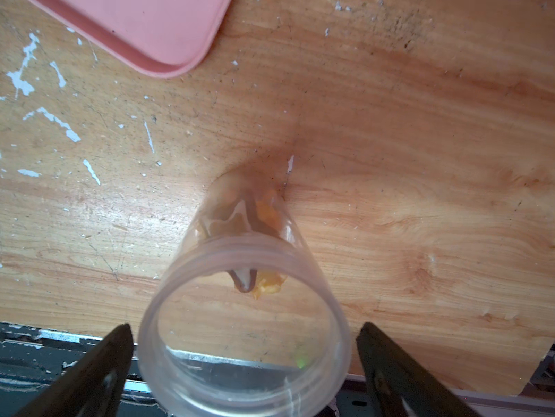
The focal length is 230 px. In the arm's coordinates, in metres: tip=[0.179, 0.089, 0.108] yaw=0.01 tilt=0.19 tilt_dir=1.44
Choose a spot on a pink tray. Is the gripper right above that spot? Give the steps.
Pink tray: at (159, 35)
Spot straight below the gripper: (244, 234)
Gap right in the picture: about -0.055 m
Gap up in the picture: about 0.129 m
Picture right, in the arm's axes = (cos(yaw), sin(yaw)) = (cos(0.01), sin(0.01)) = (1.000, 0.010)
Picture up, in the arm's axes = (-sin(yaw), cos(yaw)) = (-0.010, 1.000)
Move = gap right * picture right + gap up * picture up = -0.055 * (1.000, 0.010) + 0.129 * (-0.010, 1.000) = (-0.056, 0.128) m
Goal = tip + move = (0.179, 0.089) + (-0.056, 0.128) = (0.123, 0.217) m
Length of the move = sqrt((-0.056)^2 + 0.128^2) = 0.140 m
Lined up (within 0.02 m)? 0.140 >= 0.02, so no
